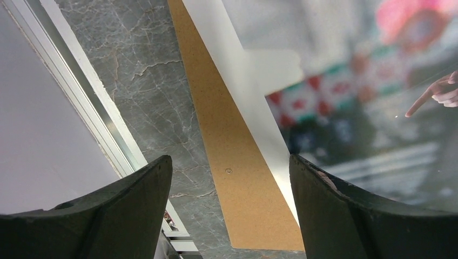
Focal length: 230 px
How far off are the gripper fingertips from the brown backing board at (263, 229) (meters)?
roughly 0.087 meters
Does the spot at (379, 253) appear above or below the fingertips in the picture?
below
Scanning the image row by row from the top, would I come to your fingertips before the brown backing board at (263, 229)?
yes
